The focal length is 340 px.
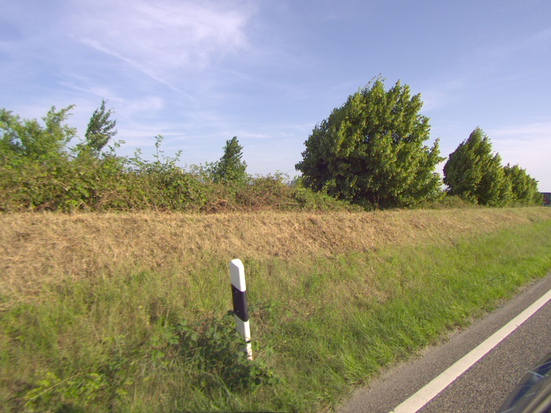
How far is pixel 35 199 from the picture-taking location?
17.5 ft

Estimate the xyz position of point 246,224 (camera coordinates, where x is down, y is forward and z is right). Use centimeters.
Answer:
(26, 512, -44)

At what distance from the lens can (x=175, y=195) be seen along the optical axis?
7104 mm

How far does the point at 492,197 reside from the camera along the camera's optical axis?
79.6 ft

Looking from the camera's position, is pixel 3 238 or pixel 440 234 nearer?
pixel 3 238

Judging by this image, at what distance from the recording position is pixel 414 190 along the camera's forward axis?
41.2 ft

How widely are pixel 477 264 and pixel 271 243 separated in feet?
16.7

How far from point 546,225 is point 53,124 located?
2285 centimetres

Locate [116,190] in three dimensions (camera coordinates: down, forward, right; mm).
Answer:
(-274, 6002, -2841)

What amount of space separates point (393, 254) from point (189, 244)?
3829 millimetres

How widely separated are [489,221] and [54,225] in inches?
510

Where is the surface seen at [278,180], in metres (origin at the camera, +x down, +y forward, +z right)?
(-0.69, 9.29, 0.06)

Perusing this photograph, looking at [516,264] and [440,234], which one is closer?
[516,264]

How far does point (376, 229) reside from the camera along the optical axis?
23.5 feet

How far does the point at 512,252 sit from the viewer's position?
9.45 meters

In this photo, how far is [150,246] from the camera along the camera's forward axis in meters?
3.91

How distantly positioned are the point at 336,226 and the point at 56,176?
16.4 ft

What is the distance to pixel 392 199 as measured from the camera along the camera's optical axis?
13283 millimetres

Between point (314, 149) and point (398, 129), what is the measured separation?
3399mm

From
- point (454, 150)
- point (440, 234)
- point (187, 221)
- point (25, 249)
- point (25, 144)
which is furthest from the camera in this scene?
point (454, 150)

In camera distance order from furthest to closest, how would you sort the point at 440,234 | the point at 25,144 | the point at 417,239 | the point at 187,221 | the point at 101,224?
the point at 25,144 → the point at 440,234 → the point at 417,239 → the point at 187,221 → the point at 101,224

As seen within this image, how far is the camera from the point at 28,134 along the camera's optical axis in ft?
46.9

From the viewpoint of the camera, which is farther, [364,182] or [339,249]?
[364,182]
